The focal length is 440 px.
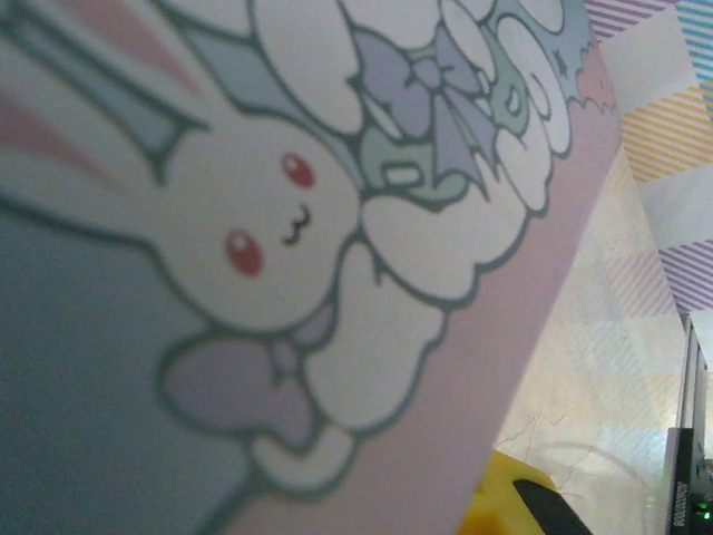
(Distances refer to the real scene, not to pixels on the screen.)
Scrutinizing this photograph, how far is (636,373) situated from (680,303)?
0.307 m

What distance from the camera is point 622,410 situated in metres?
0.288

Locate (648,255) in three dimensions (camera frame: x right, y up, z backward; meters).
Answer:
(0.312, 0.014, -0.452)

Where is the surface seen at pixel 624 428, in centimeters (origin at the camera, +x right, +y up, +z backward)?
(17.9, -10.4, -28.2)

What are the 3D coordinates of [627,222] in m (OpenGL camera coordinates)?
(0.267, 0.045, -0.418)

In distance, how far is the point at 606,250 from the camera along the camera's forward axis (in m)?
0.343

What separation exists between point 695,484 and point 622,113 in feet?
1.325

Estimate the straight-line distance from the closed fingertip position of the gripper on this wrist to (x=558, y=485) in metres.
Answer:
0.158

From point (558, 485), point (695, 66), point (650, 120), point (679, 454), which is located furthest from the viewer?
point (650, 120)

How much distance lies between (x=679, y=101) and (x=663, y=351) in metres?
0.288

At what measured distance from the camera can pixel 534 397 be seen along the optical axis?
0.202 m

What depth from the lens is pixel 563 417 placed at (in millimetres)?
220

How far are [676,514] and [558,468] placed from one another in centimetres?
20.6

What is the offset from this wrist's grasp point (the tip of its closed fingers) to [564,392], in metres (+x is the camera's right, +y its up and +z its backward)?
(0.111, -0.030, -0.134)

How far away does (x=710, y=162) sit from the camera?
19.28 inches

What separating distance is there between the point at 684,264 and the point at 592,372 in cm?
39.0

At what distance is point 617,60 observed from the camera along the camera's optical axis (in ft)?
1.669

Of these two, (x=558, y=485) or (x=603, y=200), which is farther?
(x=603, y=200)

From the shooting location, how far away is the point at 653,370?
368 mm

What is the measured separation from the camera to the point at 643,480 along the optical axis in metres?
0.286

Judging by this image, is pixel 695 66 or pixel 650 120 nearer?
pixel 695 66

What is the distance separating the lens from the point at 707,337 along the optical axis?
549 millimetres

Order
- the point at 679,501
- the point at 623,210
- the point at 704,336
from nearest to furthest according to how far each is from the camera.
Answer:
1. the point at 679,501
2. the point at 623,210
3. the point at 704,336

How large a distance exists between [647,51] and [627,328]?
350 mm

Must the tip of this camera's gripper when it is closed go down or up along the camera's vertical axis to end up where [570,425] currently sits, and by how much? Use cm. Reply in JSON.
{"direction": "down", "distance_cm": 4.6}

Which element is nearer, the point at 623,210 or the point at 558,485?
the point at 558,485
